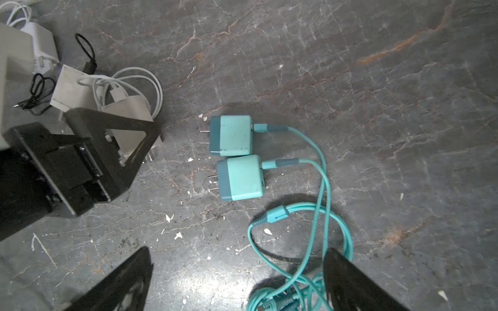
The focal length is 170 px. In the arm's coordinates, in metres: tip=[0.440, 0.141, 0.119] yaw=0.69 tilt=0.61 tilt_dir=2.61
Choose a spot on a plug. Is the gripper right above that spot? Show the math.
Plug: pixel (241, 182)
Going straight down, the gripper lands at: (258, 211)
Gap right in the image ~ -0.014 m
Gap up in the image ~ 0.033 m
Image right, in the arm's axes = (cos(yaw), sin(yaw)) = (cos(0.69), sin(0.69)) = (0.771, 0.637)
Image up, in the arm's axes = (-sin(yaw), cos(yaw)) = (-0.637, 0.771)
Move = gap right * image right + gap up * image up = -0.014 * (0.771, 0.637) + 0.033 * (-0.637, 0.771) = (-0.032, 0.017) m
New position = tip + move = (0.440, 0.141) + (-0.032, 0.017) = (0.408, 0.158) m
Length of the move = sqrt((-0.032)**2 + 0.017**2) = 0.036 m
Lined up (within 0.02 m)? 0.036 >= 0.02, so no
